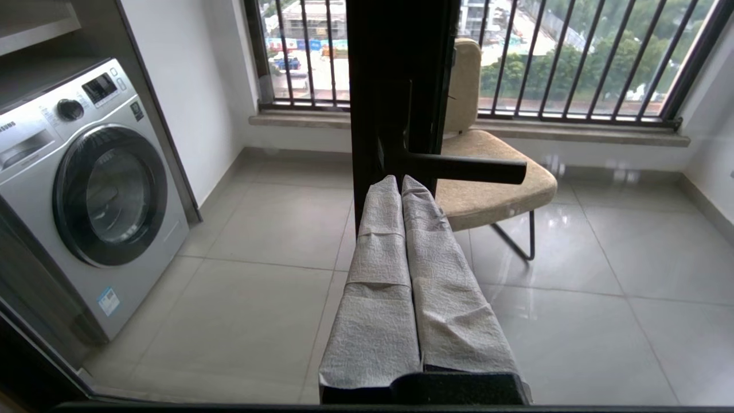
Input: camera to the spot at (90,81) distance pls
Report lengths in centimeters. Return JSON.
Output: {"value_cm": 113.3}
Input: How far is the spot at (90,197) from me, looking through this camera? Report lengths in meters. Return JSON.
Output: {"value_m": 1.130}
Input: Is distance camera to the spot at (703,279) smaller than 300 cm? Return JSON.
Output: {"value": true}
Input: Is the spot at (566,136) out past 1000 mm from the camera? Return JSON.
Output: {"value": true}
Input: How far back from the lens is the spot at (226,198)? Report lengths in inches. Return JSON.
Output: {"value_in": 75.7}
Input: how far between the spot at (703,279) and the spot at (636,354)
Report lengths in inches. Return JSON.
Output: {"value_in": 21.5}
